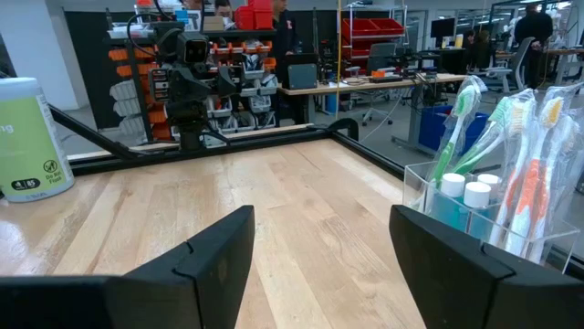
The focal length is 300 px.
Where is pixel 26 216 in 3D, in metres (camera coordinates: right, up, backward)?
(-0.452, -0.084, -0.493)

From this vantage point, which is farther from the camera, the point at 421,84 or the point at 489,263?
the point at 421,84

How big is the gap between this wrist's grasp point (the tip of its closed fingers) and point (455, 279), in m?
0.049

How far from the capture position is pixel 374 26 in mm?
4274

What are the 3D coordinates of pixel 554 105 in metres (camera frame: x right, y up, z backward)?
(0.257, 0.060, -0.286)

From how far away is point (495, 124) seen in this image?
31.3 cm

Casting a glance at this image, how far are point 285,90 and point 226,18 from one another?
2.242 ft

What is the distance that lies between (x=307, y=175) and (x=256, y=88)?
1808 millimetres

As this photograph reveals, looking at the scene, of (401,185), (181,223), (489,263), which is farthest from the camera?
(401,185)

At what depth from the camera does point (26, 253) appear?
0.395 metres

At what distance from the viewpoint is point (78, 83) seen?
4572 millimetres

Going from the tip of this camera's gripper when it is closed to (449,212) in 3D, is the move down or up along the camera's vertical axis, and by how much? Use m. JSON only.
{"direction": "down", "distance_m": 0.032}

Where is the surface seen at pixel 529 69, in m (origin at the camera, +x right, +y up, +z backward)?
(3.179, 1.296, -3.908)

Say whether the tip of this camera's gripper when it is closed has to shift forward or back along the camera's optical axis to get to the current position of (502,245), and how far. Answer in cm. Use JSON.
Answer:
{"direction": "forward", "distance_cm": 16.6}

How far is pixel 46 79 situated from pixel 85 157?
5.115m

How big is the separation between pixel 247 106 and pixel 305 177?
1.871 m

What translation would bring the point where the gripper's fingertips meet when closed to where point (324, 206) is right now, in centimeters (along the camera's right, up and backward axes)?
(4.0, -4.5, -36.3)

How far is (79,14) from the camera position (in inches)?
129.43

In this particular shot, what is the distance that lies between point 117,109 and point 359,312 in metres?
2.814

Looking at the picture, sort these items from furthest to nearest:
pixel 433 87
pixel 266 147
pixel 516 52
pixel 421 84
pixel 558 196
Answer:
1. pixel 516 52
2. pixel 433 87
3. pixel 421 84
4. pixel 266 147
5. pixel 558 196

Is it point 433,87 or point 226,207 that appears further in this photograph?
point 433,87

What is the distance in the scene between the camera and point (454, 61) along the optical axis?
4562 mm

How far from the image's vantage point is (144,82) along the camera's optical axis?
235.0 centimetres

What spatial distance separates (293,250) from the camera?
0.372 m

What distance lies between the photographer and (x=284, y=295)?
305mm

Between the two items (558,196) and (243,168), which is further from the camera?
(243,168)

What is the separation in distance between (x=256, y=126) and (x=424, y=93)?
1869mm
